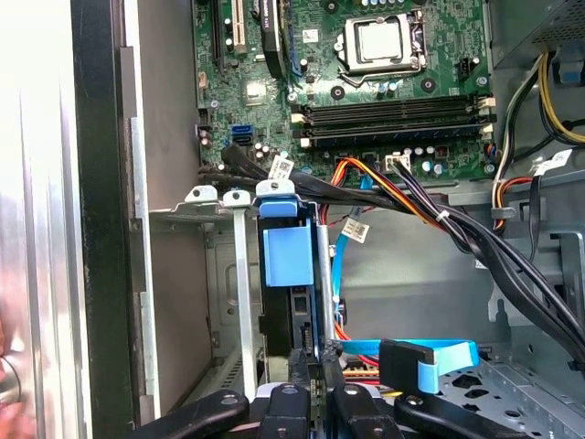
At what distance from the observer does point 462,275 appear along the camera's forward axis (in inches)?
12.27

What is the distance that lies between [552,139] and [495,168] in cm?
5.4

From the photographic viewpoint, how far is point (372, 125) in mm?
299

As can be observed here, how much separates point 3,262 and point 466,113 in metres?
0.434

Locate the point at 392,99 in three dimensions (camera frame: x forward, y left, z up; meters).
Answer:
(0.301, -0.084, 0.104)

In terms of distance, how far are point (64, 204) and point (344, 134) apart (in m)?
0.264

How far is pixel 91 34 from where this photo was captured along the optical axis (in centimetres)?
15.3

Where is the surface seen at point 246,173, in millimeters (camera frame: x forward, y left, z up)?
(256, 33, 36)

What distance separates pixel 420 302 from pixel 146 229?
0.799 feet

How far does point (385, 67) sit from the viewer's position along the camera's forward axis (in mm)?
298

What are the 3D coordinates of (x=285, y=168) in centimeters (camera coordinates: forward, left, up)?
(23.3, 0.4, 3.5)

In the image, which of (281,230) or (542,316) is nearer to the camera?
(281,230)

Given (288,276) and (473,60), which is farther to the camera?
(473,60)

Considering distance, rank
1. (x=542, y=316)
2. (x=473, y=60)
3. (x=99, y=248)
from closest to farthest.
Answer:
(x=99, y=248) → (x=542, y=316) → (x=473, y=60)

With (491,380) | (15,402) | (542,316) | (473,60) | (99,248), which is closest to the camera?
(99,248)

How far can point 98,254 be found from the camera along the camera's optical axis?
0.494 feet

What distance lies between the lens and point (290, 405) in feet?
0.335

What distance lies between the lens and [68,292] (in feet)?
1.090

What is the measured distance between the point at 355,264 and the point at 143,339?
203mm

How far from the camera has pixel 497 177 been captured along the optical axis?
283 millimetres

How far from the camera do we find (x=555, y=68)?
11.91 inches

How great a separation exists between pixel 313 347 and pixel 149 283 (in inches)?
3.09

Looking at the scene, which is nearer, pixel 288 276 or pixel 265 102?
pixel 288 276
